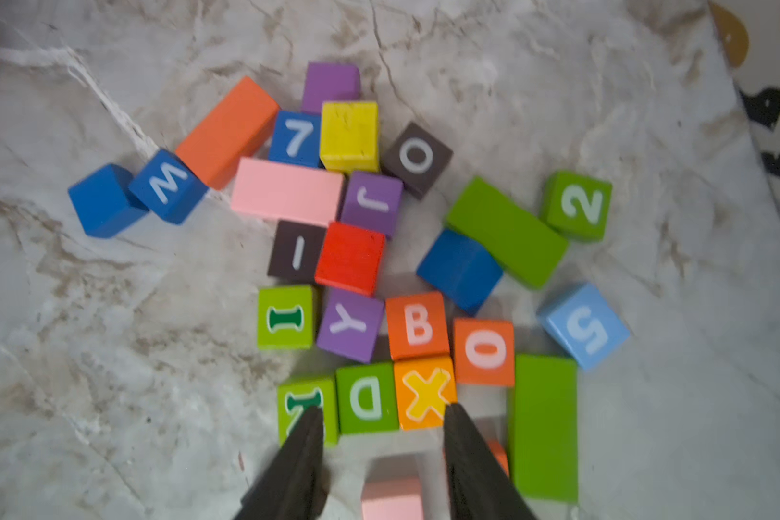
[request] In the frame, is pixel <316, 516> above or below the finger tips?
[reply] below
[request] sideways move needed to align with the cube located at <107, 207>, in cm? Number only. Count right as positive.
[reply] -15.8
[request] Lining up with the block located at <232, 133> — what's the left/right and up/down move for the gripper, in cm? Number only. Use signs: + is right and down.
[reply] [-8.9, -5.5]
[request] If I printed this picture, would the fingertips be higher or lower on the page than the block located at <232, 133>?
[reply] lower
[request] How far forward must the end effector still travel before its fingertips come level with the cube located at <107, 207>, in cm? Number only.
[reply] 10.7
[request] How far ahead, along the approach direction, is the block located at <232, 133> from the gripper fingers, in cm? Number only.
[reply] 12.8
